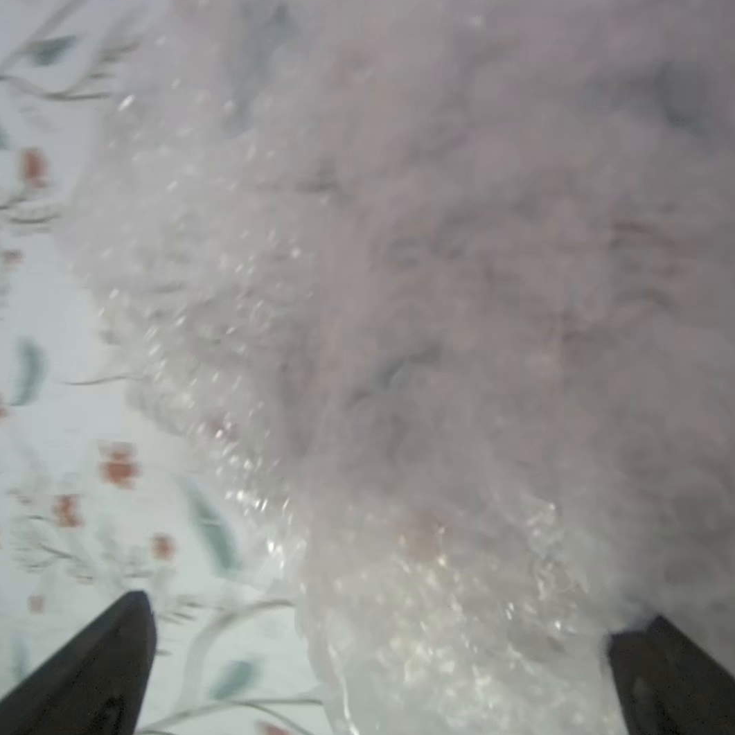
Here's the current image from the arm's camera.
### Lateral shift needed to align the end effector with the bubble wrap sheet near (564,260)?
Close to 3.5 centimetres right.

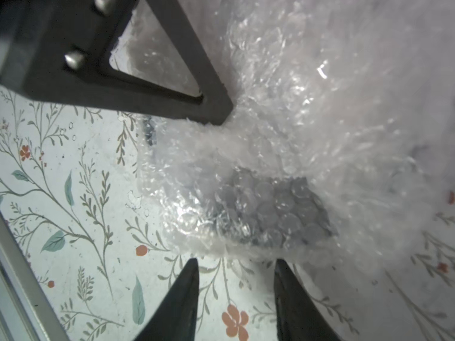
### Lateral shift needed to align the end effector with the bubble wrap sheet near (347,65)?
Close to 4.1 centimetres right.

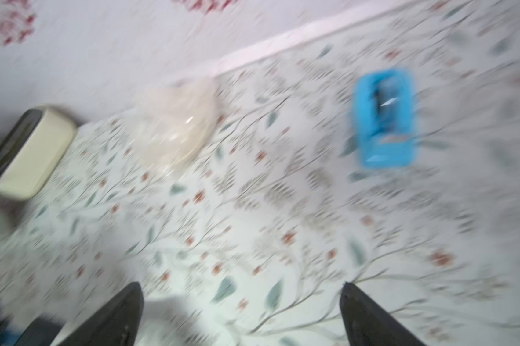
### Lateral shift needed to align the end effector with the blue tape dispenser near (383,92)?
Close to 15.4 centimetres right.

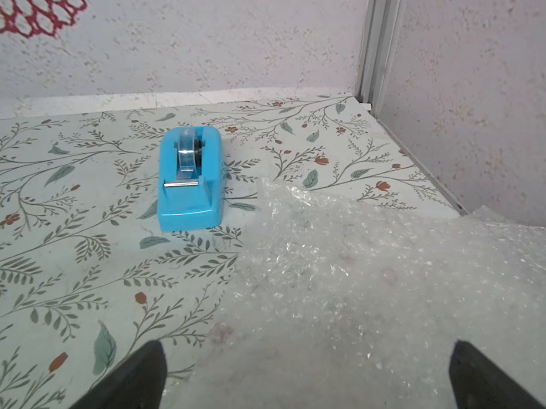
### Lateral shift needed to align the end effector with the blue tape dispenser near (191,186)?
Close to 9.5 centimetres left.

